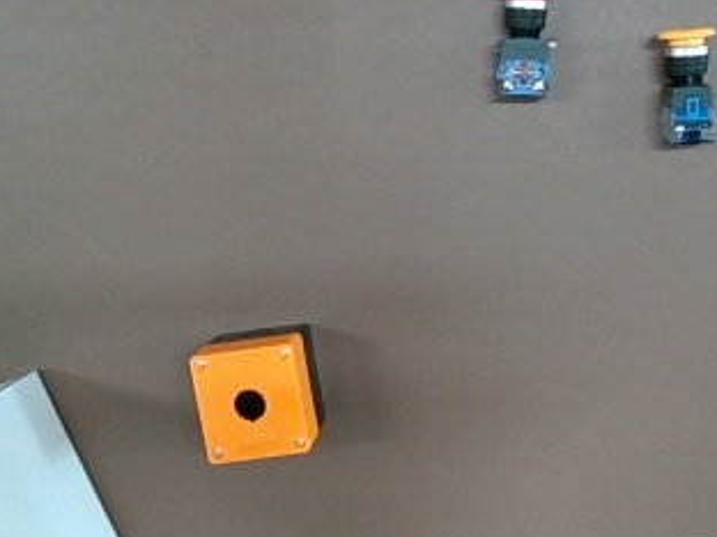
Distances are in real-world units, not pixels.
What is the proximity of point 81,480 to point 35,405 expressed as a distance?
70 mm

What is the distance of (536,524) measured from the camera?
0.673 metres

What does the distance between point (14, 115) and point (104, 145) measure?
69 millimetres

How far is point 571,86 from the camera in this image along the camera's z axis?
2.012 ft

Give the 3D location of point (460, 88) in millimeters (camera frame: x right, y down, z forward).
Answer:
(73, -128, 625)

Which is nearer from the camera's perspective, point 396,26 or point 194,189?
point 396,26

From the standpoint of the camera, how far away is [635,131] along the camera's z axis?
2.008ft

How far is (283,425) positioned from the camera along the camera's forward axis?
0.621 metres

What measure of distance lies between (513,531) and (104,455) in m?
0.318

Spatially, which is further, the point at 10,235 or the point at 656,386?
the point at 10,235

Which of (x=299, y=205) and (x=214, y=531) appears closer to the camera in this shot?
(x=299, y=205)

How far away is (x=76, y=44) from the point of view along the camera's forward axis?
0.661 meters

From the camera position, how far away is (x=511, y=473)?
0.669 metres

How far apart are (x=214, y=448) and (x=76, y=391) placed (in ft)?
0.459

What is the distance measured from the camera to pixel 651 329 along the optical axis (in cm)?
63.4

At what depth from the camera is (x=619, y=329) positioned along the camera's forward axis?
0.638 metres

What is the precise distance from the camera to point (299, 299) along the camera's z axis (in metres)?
0.669

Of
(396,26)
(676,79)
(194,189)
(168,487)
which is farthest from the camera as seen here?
(168,487)

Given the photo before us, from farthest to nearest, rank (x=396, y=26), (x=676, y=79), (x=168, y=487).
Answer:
1. (x=168, y=487)
2. (x=396, y=26)
3. (x=676, y=79)

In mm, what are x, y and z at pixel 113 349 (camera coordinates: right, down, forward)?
(-181, 61, 697)

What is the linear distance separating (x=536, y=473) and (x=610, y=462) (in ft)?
0.184

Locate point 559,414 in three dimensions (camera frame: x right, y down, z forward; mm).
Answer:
(151, 109, 656)

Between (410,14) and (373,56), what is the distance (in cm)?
3.9
